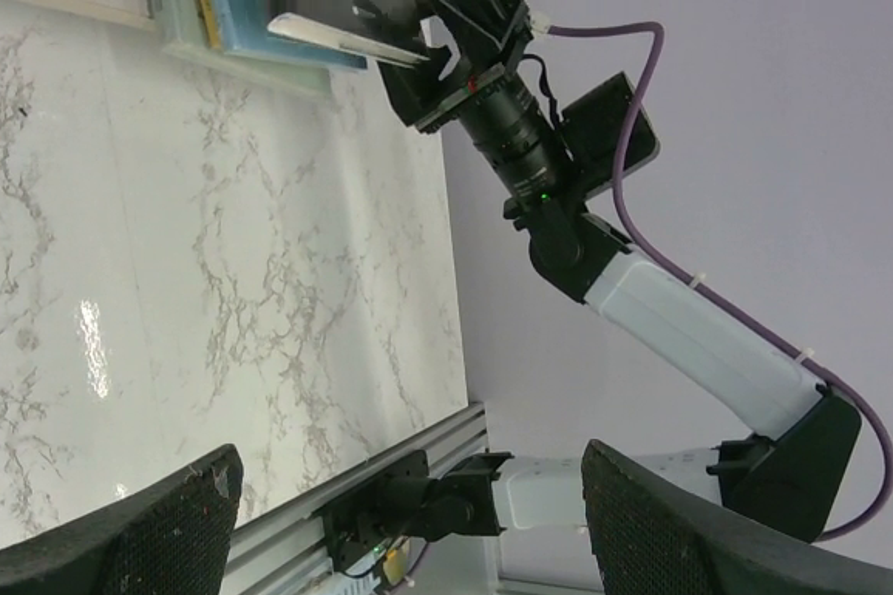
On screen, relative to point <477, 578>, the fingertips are higher.
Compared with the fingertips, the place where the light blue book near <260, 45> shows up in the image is higher.
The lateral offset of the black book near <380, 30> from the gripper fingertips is 0.02 meters left.
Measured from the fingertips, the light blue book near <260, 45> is 0.31 meters away.
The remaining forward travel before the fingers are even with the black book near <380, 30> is 0.34 meters.
